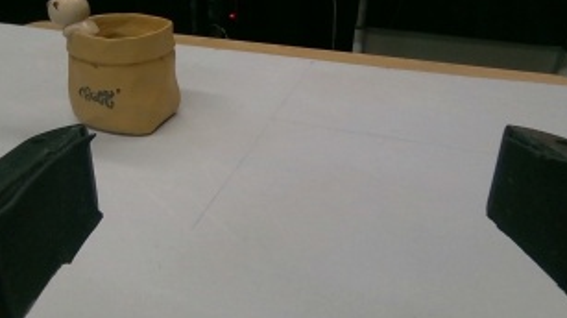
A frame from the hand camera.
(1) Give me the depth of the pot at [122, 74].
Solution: Approximately 280 millimeters.
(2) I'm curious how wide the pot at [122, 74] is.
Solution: Maybe 77 millimeters.
